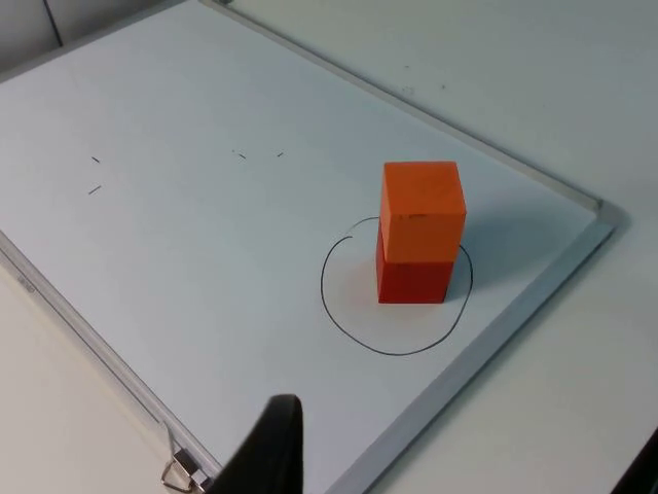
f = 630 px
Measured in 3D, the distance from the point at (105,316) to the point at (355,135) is 11.4 inches.
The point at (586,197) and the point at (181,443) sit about 15.5 inches from each other.
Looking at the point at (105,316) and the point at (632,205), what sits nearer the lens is the point at (105,316).
